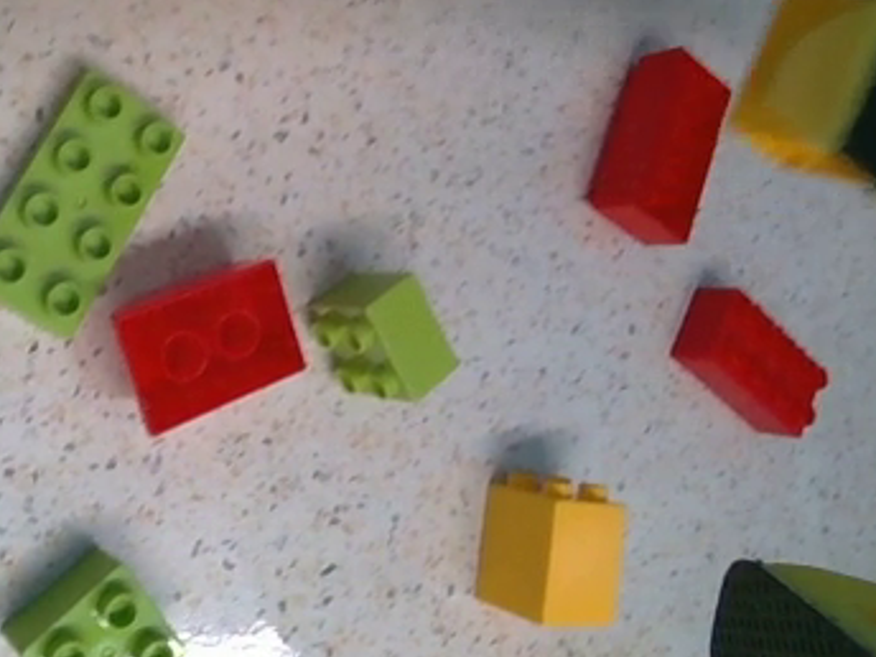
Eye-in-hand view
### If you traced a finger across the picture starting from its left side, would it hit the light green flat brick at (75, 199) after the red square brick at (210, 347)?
no

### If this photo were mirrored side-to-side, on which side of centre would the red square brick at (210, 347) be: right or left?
right

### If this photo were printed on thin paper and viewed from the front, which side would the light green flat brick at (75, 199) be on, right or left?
left

